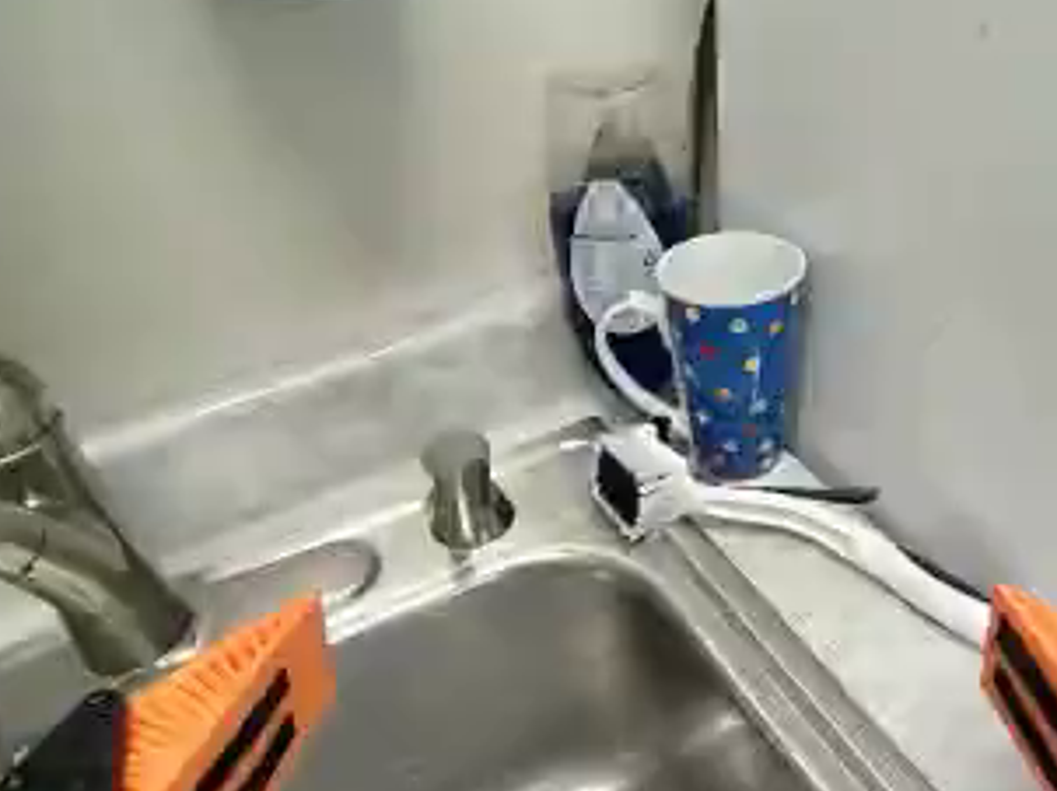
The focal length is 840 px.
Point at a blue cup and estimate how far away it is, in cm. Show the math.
Pixel: (740, 379)
Edge pixels: (687, 438), (707, 236)
Size in pixels = sqrt((707 - 687)^2 + (438 - 236)^2) = 203 px
True size ≈ 12.8 cm
Distance from the camera = focal length * true size / size in pixels = 840 * 12.8 / 203 = 53.0 cm
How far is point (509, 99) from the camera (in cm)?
52.2
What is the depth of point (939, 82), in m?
0.366
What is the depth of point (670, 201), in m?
0.522
